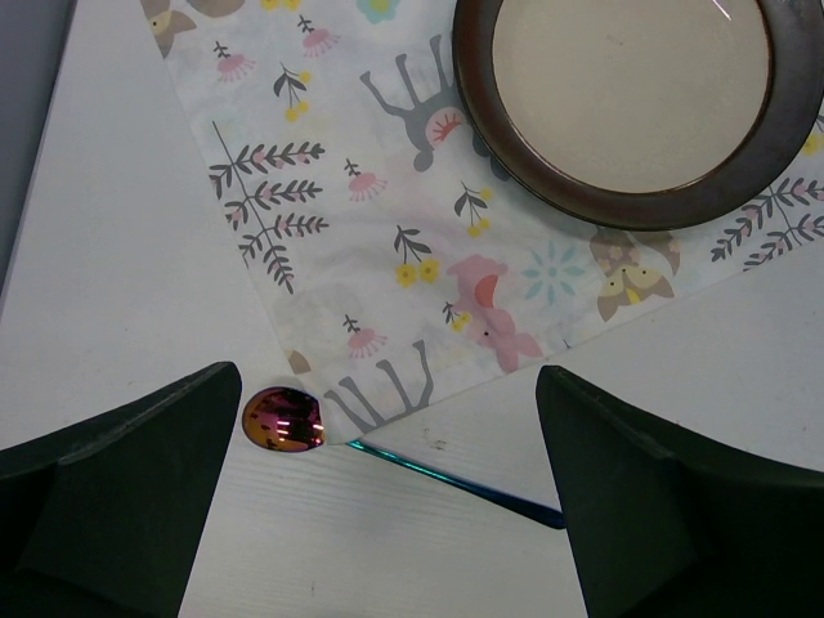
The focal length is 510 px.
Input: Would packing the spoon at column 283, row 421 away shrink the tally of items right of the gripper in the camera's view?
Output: no
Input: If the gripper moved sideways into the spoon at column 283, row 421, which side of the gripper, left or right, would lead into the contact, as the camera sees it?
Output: left
